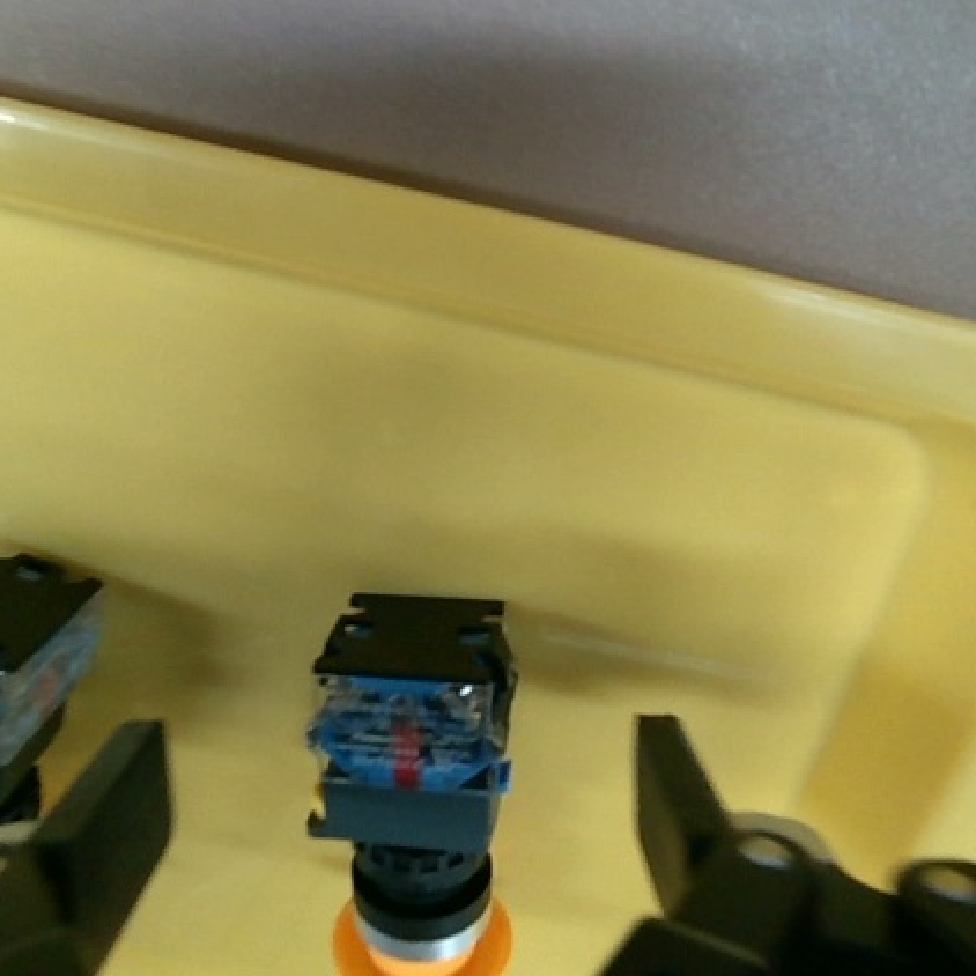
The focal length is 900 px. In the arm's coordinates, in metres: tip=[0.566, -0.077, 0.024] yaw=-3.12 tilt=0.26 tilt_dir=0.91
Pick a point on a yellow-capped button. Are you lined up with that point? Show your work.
Yellow-capped button: at (412, 757)
Where the gripper would land: (402, 750)
Offset right in the picture ≈ 0.002 m
Offset up in the picture ≈ 0.000 m
Picture right, in the arm's axes = (cos(yaw), sin(yaw)) = (cos(-3.12), sin(-3.12)) = (-1.000, -0.022)
Picture up, in the arm's axes = (-sin(yaw), cos(yaw)) = (0.022, -1.000)
Move = offset right × picture right + offset up × picture up = 0.002 × (-1.000, -0.022) + 0.000 × (0.022, -1.000) = (-0.002, 0.000) m
New position = tip + move = (0.566, -0.077) + (-0.002, 0.000) = (0.564, -0.077) m
Distance to move = √((-0.002)² + 0.000²) = 0.002 m
Lined up (within 0.02 m)? 0.002 < 0.02, so yes
